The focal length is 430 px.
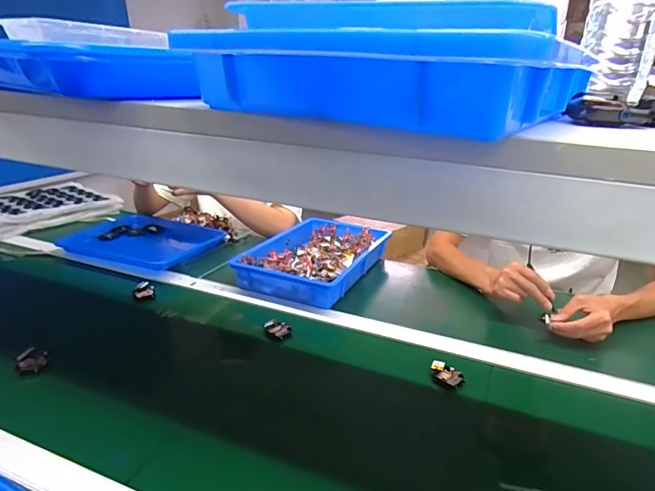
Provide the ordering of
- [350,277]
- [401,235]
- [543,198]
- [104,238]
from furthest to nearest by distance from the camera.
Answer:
[401,235], [104,238], [350,277], [543,198]

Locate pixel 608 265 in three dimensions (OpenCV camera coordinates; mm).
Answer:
(641, 45, 912)

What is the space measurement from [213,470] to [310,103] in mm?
611

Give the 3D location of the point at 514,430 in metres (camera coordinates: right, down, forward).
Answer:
(0.450, 0.444, 0.981)

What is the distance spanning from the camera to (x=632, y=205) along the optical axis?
0.193 m

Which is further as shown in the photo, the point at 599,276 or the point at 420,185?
the point at 599,276

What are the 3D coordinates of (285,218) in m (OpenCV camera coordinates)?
(-0.104, -0.069, 1.118)

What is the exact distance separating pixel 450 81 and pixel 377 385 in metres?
0.693

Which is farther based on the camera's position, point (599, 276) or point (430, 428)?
point (599, 276)

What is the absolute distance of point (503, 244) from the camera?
102.0cm

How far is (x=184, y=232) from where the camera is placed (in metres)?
1.164

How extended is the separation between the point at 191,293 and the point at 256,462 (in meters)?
0.429

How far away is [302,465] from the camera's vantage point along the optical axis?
2.446 ft

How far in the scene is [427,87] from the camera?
0.186 metres

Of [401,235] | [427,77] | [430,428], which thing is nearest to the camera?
[427,77]

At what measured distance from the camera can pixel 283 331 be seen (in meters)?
0.755

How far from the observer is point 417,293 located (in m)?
0.911

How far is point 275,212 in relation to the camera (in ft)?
3.614

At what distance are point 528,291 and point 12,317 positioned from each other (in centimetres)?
144.1

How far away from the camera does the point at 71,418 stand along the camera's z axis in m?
0.801

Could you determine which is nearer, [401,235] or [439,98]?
[439,98]

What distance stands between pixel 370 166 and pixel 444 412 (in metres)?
0.676

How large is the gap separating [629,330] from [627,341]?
0.93 inches
